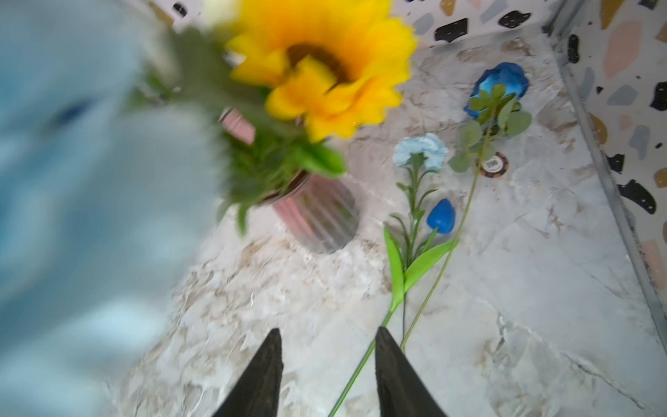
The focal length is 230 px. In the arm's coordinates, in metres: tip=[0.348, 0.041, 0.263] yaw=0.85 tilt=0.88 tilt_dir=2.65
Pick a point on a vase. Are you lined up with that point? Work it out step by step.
Vase: pixel (316, 207)
Spot straight below the gripper: (377, 318)
Gap right in the picture ≈ -0.048 m
Gap up in the picture ≈ 0.106 m
Picture right, in the arm's axes = (cos(yaw), sin(yaw)) = (cos(0.85), sin(0.85)) = (0.660, 0.751)
Picture up, in the arm's axes = (-sin(yaw), cos(yaw)) = (-0.751, 0.660)
Move = gap right × picture right + gap up × picture up = -0.048 × (0.660, 0.751) + 0.106 × (-0.751, 0.660) = (-0.111, 0.034) m
New position = tip + move = (0.348, 0.041) + (-0.111, 0.034) = (0.237, 0.075) m
Distance to move = √((-0.111)² + 0.034²) = 0.116 m
Lined up (within 0.02 m)? 0.116 ≥ 0.02, so no
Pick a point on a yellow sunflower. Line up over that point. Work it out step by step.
Yellow sunflower: pixel (350, 54)
Spot straight below the gripper: (377, 318)
Gap right in the picture ≈ 0.017 m (as if seen from straight overhead; perspective puts the point's pixel left of the landing spot)
Gap up in the picture ≈ 0.113 m
Picture right, in the arm's axes = (cos(yaw), sin(yaw)) = (cos(0.85), sin(0.85)) = (0.660, 0.751)
Picture up, in the arm's axes = (-sin(yaw), cos(yaw)) = (-0.751, 0.660)
Move = gap right × picture right + gap up × picture up = 0.017 × (0.660, 0.751) + 0.113 × (-0.751, 0.660) = (-0.074, 0.087) m
New position = tip + move = (0.348, 0.041) + (-0.074, 0.087) = (0.274, 0.128) m
Distance to move = √((-0.074)² + 0.087²) = 0.114 m
Lined up before moving (within 0.02 m)? 0.114 ≥ 0.02, so no
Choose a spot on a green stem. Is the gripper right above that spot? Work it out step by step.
Green stem: pixel (364, 358)
Spot straight below the gripper: (377, 318)
Gap right in the picture ≈ -0.019 m
Gap up in the picture ≈ -0.046 m
Picture right, in the arm's axes = (cos(yaw), sin(yaw)) = (cos(0.85), sin(0.85)) = (0.660, 0.751)
Picture up, in the arm's axes = (-sin(yaw), cos(yaw)) = (-0.751, 0.660)
Move = gap right × picture right + gap up × picture up = -0.019 × (0.660, 0.751) + (-0.046) × (-0.751, 0.660) = (0.022, -0.045) m
New position = tip + move = (0.348, 0.041) + (0.022, -0.045) = (0.370, -0.004) m
Distance to move = √(0.022² + (-0.045)²) = 0.050 m
Lined up (within 0.02 m)? 0.050 ≥ 0.02, so no
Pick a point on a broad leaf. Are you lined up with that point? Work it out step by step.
Broad leaf: pixel (392, 248)
Spot straight below the gripper: (377, 318)
Gap right in the picture ≈ 0.029 m
Gap up in the picture ≈ 0.085 m
Picture right, in the arm's axes = (cos(yaw), sin(yaw)) = (cos(0.85), sin(0.85)) = (0.660, 0.751)
Picture up, in the arm's axes = (-sin(yaw), cos(yaw)) = (-0.751, 0.660)
Move = gap right × picture right + gap up × picture up = 0.029 × (0.660, 0.751) + 0.085 × (-0.751, 0.660) = (-0.045, 0.078) m
New position = tip + move = (0.348, 0.041) + (-0.045, 0.078) = (0.303, 0.119) m
Distance to move = √((-0.045)² + 0.078²) = 0.090 m
Lined up (within 0.02 m)? 0.090 ≥ 0.02, so no
